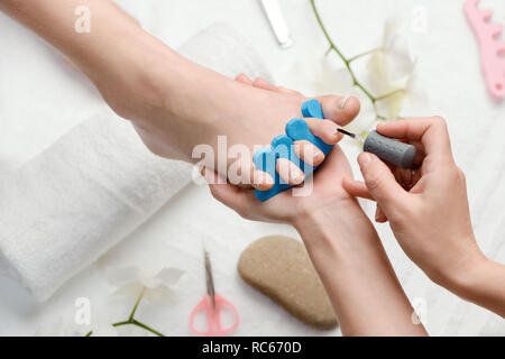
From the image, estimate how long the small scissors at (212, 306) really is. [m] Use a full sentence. Tip to tip, the small scissors at (212, 306) measures about 0.080 m.
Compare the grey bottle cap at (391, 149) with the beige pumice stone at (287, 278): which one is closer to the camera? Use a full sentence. Between the beige pumice stone at (287, 278) and the grey bottle cap at (391, 149), the nearer to the camera turns out to be the grey bottle cap.
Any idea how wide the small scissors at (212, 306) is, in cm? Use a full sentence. The small scissors at (212, 306) is roughly 4.1 cm across.
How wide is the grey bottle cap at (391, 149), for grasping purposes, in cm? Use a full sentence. The width of the grey bottle cap at (391, 149) is 1.7 cm.
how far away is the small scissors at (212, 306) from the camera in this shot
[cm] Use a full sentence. Looking through the camera, the small scissors at (212, 306) is about 75.6 cm away.
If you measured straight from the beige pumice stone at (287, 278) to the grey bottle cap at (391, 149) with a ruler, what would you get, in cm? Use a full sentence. Taking depth into account, the beige pumice stone at (287, 278) and the grey bottle cap at (391, 149) are 20.7 cm apart.
